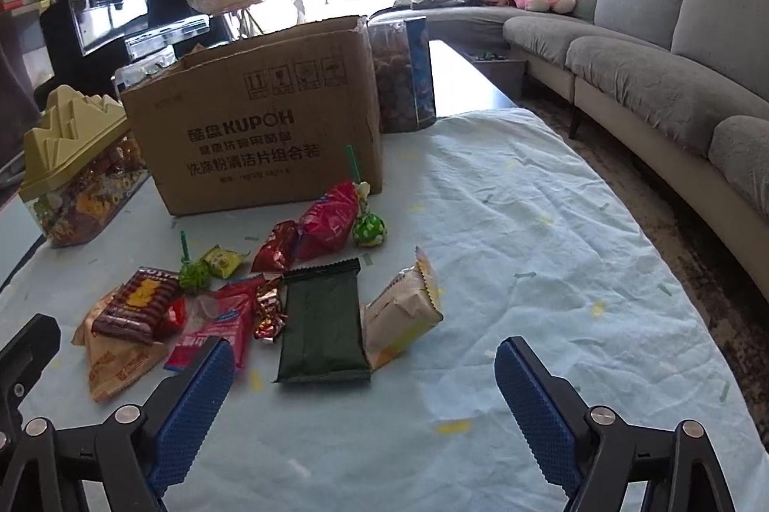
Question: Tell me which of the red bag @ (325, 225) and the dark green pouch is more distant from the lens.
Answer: red bag

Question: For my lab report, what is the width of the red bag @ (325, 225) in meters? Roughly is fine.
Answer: 0.04

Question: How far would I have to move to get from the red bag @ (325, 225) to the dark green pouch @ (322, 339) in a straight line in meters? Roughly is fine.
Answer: 0.09

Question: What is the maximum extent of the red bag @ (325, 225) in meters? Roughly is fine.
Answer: 0.06

